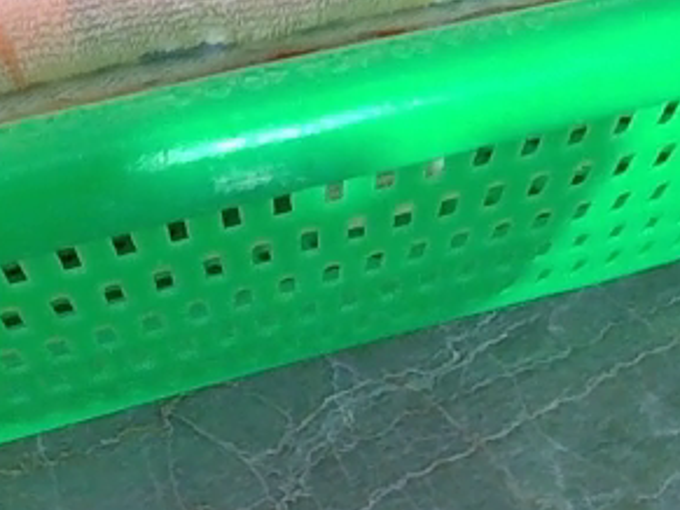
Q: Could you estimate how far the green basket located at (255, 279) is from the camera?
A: 0.139 m
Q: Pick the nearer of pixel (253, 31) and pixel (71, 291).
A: pixel (71, 291)
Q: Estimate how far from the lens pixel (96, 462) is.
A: 0.175 m
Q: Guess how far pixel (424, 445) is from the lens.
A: 0.177 m
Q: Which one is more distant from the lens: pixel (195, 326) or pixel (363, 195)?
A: pixel (195, 326)
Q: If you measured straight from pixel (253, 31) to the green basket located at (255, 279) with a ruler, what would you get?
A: 0.060 m
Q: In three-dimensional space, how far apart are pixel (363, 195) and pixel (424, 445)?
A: 0.068 m
